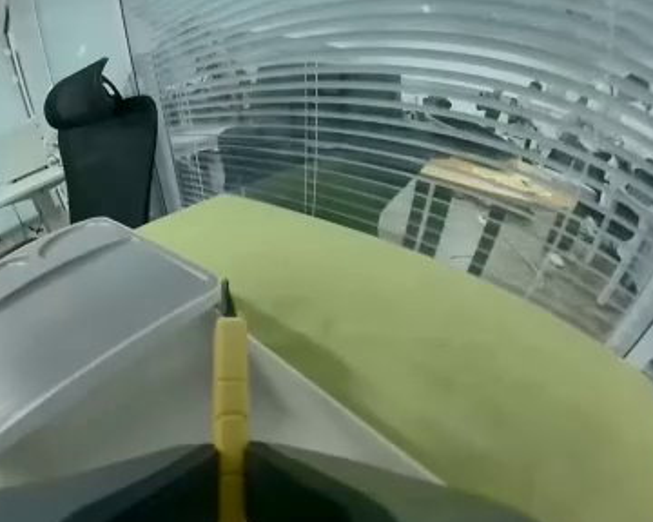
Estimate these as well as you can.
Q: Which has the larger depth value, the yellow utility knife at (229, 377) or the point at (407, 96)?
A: point at (407, 96)
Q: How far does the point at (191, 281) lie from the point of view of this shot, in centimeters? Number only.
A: 16.8
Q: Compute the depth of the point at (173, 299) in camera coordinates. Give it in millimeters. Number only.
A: 151
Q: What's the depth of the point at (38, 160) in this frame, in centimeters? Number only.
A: 83.2
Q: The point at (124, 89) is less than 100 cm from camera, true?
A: Yes
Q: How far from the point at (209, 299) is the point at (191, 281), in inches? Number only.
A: 1.0
